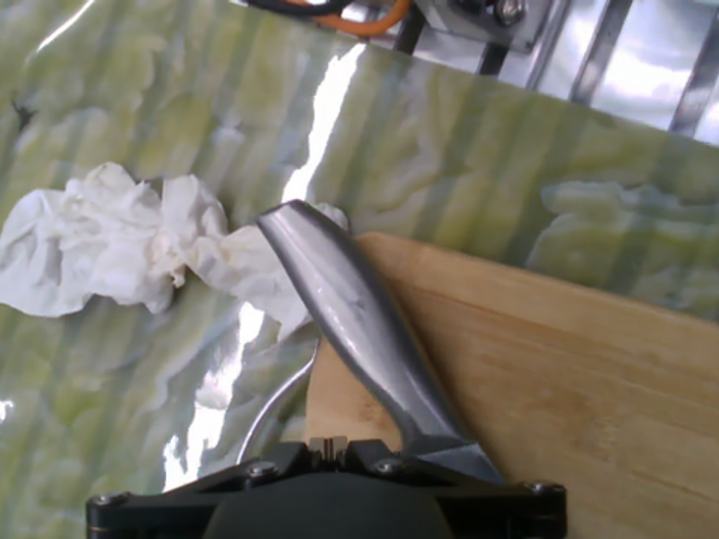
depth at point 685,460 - 24.2 cm
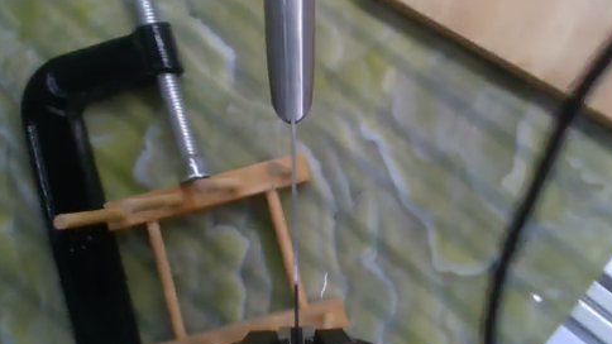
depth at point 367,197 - 43.2 cm
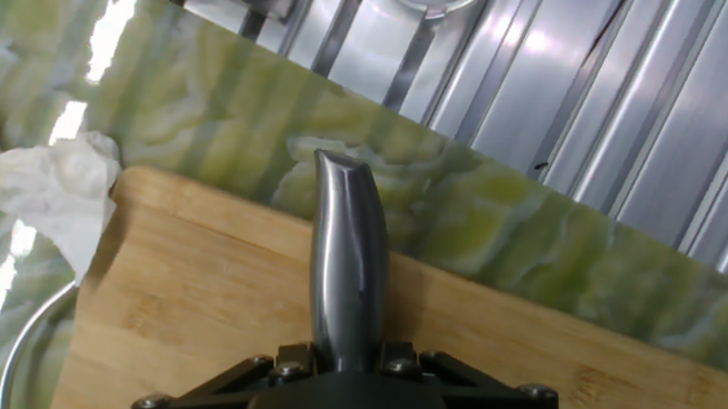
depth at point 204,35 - 28.9 cm
